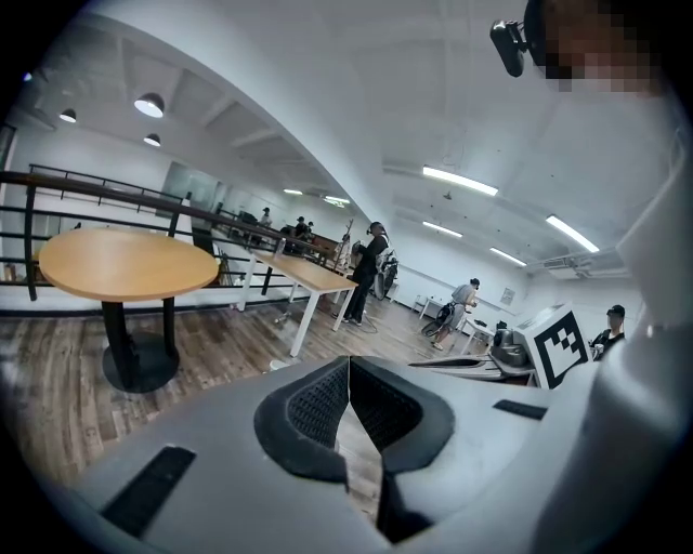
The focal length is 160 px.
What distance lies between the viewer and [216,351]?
1045 mm

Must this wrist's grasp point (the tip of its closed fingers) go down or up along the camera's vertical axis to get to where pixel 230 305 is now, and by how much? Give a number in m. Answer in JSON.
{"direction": "down", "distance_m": 0.289}

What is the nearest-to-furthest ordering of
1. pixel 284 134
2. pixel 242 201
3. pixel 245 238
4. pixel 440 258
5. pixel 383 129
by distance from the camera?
pixel 284 134
pixel 383 129
pixel 245 238
pixel 440 258
pixel 242 201

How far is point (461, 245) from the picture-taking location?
195.84 inches

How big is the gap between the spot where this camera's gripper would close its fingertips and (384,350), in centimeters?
245.4

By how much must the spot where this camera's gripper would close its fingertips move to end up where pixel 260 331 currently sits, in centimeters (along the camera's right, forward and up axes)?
(-92.9, 145.9, -53.2)

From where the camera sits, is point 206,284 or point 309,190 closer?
point 206,284

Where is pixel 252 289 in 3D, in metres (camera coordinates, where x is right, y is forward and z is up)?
(-1.347, 2.143, -0.185)

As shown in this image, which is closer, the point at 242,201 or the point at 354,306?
the point at 354,306

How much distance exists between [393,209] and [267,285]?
4974 millimetres

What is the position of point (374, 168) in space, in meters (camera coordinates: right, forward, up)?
(0.600, 3.274, 2.445)

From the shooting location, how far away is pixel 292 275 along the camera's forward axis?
1.418 m

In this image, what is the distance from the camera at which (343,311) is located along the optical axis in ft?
7.317

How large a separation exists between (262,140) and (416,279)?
6.678 m

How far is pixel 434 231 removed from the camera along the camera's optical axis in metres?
5.274

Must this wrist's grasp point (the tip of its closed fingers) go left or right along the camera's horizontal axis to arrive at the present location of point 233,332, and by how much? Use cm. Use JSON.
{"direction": "left", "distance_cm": 110.6}

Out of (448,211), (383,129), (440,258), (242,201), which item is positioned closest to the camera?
(383,129)

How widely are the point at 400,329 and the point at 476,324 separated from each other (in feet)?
6.176

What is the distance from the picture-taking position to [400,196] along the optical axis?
4531 millimetres

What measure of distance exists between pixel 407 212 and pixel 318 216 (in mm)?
3218

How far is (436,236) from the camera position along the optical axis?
5.258m

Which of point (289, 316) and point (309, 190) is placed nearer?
point (289, 316)

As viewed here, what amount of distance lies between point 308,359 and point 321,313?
1.200m

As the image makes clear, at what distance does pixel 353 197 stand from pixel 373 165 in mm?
988

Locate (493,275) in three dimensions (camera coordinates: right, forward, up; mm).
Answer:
(5064, 4594, 40)

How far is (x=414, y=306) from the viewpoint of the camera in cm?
547.3

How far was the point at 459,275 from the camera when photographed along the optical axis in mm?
5002
